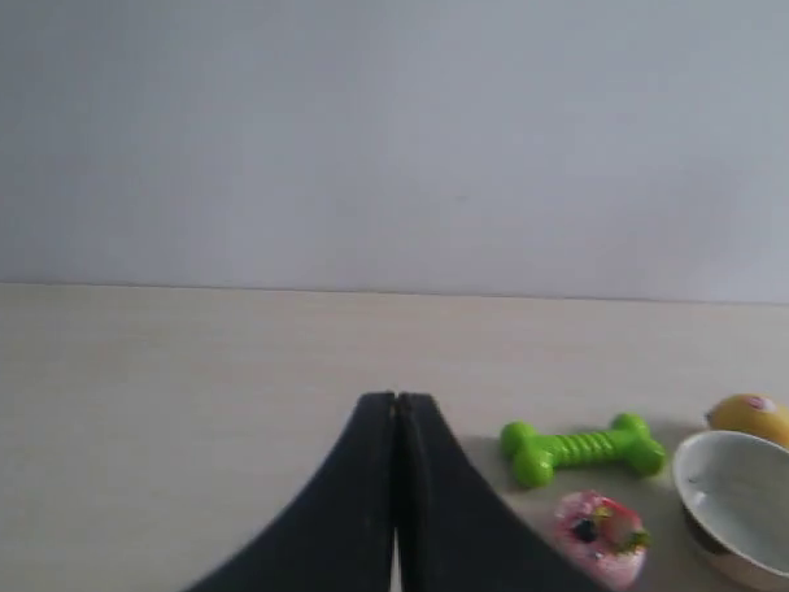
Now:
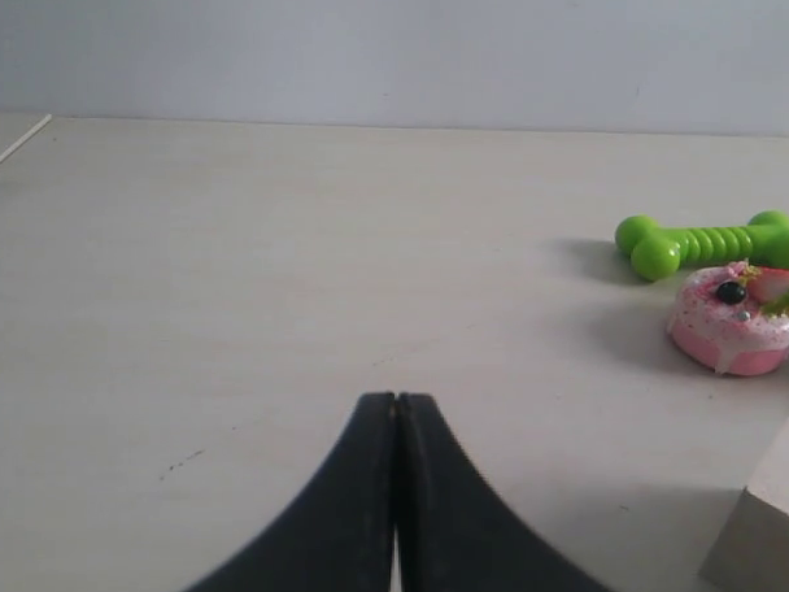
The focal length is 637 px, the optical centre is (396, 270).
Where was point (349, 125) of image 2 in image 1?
[265, 288]
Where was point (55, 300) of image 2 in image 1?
out of view
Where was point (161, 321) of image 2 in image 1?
[77, 562]
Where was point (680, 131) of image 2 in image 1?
[563, 295]
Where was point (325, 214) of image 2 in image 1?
[239, 411]
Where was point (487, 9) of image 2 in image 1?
[392, 200]
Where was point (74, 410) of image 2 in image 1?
out of view
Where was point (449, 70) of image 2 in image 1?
[359, 246]
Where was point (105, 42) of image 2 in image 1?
[23, 218]
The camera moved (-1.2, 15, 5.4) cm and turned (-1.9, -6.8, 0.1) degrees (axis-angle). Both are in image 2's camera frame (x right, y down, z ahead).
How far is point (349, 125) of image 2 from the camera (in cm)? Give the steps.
In image 1: (265, 288)
Lens distortion: small
Corrected for the turn = (265, 288) rotated by (1.9, 6.8, -0.1) degrees = (342, 267)
Parallax in y = 267 - 125 = 142 px
Pixels from centre = 267 - 270 = -3 px
Depth = (focal length * move down - pixels from centre * move ahead) / parallax = (637 * 15 - (-3) * 5.4) / 142 = (9555 - (-16.2)) / 142 = 9571.2 / 142 = 67.4 cm
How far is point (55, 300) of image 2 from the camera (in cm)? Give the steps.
In image 1: out of view, so can't triangulate
Depth by eye: about 42.6 cm
